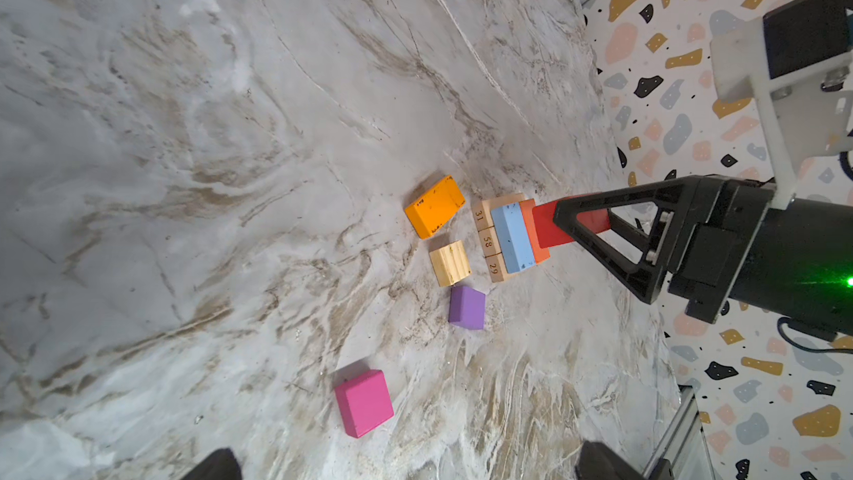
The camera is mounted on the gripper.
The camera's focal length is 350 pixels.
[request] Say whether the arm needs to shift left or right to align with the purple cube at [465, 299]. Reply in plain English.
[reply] From what I can see, right.
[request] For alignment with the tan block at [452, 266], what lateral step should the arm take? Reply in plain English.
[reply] Estimate: 3.7 cm right.
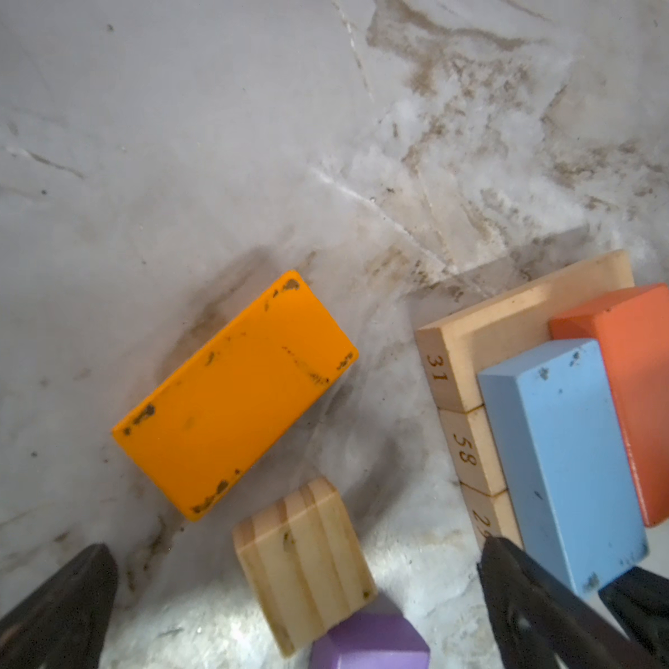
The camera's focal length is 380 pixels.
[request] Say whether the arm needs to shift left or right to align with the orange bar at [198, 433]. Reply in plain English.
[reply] From what I can see, left.
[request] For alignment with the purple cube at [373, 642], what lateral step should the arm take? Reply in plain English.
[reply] Estimate: 2.1 cm right.
